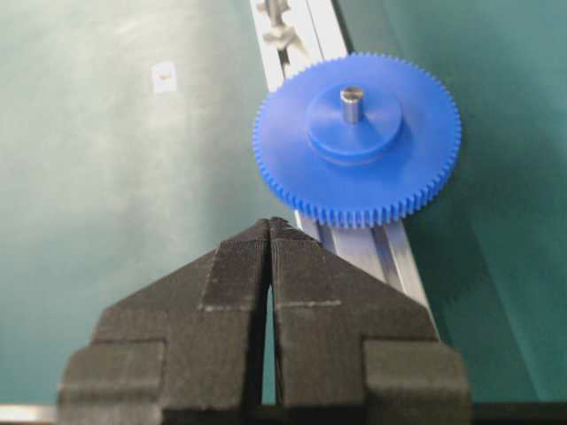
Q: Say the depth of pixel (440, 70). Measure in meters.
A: 0.41 m
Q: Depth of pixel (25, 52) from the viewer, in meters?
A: 0.49 m
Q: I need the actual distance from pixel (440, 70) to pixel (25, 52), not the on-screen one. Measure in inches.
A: 14 in
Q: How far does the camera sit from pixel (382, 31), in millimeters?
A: 435 mm
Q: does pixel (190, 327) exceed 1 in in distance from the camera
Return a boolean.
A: true
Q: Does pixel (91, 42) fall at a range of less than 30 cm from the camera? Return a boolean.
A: false
